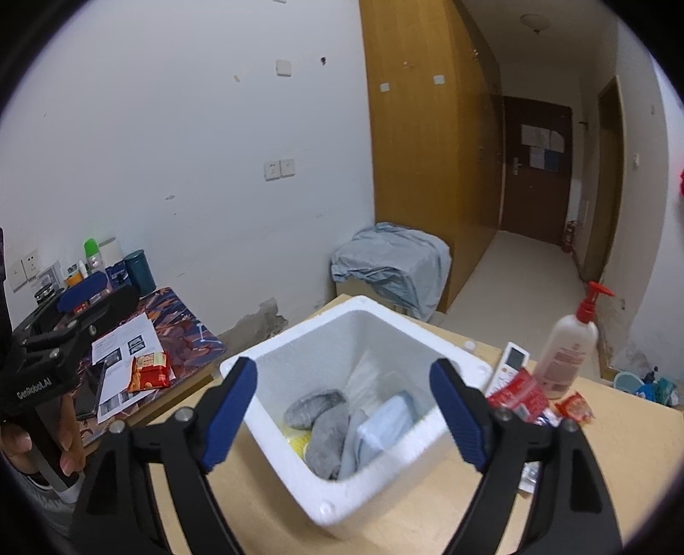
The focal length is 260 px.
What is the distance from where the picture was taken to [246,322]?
119.2cm

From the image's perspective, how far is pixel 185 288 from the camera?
90.5cm

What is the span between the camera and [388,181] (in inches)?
62.58

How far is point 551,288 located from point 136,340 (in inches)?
112.74

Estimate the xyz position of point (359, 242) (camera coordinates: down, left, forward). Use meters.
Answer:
(-0.290, -0.100, 1.570)

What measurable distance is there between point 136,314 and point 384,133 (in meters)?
1.614

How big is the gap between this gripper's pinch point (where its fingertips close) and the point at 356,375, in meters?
0.179

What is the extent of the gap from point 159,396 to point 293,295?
3.433 ft

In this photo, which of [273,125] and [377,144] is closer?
[273,125]

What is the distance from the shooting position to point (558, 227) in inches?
105.62

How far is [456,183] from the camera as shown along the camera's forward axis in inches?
51.57

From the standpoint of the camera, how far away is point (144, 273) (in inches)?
27.25

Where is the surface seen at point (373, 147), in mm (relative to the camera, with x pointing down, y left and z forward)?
(-941, -204, 1526)

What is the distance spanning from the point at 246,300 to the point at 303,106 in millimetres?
992

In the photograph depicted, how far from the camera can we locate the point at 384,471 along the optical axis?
5.06 inches

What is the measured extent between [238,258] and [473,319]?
1536mm

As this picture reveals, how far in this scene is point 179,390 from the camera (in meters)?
0.393

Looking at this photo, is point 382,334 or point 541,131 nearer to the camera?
point 382,334

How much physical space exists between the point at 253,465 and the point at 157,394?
0.793 feet

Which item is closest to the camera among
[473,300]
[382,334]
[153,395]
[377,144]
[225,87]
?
[382,334]

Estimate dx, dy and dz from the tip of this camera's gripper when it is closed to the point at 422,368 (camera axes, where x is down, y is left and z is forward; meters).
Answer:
(0.038, -0.075, 0.106)

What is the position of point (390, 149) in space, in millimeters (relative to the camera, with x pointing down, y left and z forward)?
(-890, -301, 1465)

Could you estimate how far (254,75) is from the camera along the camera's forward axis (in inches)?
31.41

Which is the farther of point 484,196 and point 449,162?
point 484,196

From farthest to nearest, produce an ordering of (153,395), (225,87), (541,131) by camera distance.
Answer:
1. (541,131)
2. (225,87)
3. (153,395)

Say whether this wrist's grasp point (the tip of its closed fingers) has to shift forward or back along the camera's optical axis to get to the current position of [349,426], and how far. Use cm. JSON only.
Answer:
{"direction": "forward", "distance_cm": 10.0}

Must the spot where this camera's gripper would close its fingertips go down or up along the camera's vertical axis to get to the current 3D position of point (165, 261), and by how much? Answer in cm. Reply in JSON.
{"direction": "up", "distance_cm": 14.5}
